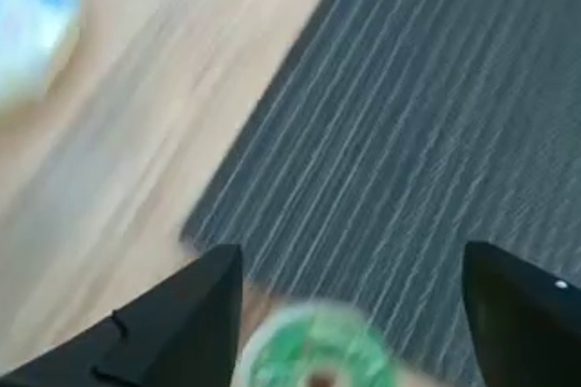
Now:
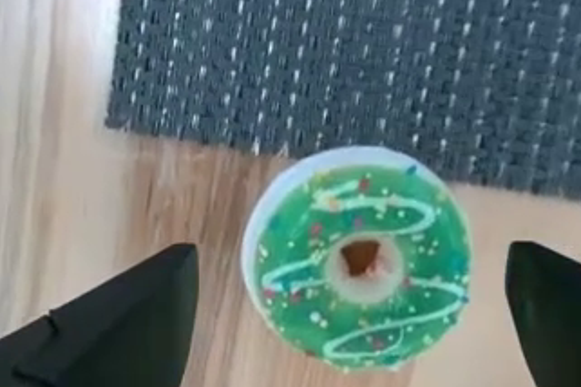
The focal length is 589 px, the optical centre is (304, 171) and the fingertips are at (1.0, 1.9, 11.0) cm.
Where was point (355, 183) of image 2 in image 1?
[342, 323]
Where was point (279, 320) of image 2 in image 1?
out of view
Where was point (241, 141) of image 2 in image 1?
[262, 279]
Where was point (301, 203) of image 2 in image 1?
[303, 326]
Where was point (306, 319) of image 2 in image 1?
out of view
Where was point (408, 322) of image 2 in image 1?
out of view
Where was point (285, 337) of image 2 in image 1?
out of view
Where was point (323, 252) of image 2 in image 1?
[302, 369]
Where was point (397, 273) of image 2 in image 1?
out of view
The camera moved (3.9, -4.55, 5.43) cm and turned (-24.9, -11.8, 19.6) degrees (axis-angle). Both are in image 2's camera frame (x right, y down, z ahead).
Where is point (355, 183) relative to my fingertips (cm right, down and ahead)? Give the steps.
Match in image 1: (342, 323)
Lens distortion: small
With the camera's turn undone = (342, 323) rotated by (24.9, 11.8, -19.6) degrees = (472, 23)
Parallax in y = 23 - 183 = -160 px
Pixels from centre = 23 - 171 = -148 px
Depth = (focal length * move down - pixels from centre * move ahead) / parallax = (589 * (-4.55) - (-148) * 5.43) / (-160) = (-2679.95 - (-803.64)) / (-160) = -1876.31 / (-160) = 11.7 cm
Right of the camera = (x - centre x) * depth / focal length = (355 - 304) * 11.7 / 589 = 1.0 cm
Down from the camera = (y - centre y) * depth / focal length = (183 - 171) * 11.7 / 589 = 0.2 cm
Offset = (right, down, depth) - fingertips = (1.0, 0.2, 11.7) - (1.0, 1.9, 11.0) = (0.0, -1.7, 0.7) cm
Between the fingers? maybe
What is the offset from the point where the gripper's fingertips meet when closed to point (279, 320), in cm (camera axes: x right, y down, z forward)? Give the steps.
Match in image 1: out of view, so can't triangulate
Depth: about 12.3 cm
Right of the camera = (x - centre x) * depth / focal length = (279 - 304) * 12.3 / 589 = -0.5 cm
Down from the camera = (y - centre y) * depth / focal length = (320 - 171) * 12.3 / 589 = 3.1 cm
Offset = (right, down, depth) - fingertips = (-0.5, 3.1, 12.3) - (1.0, 1.9, 11.0) = (-1.5, 1.2, 1.3) cm
Between the fingers? maybe
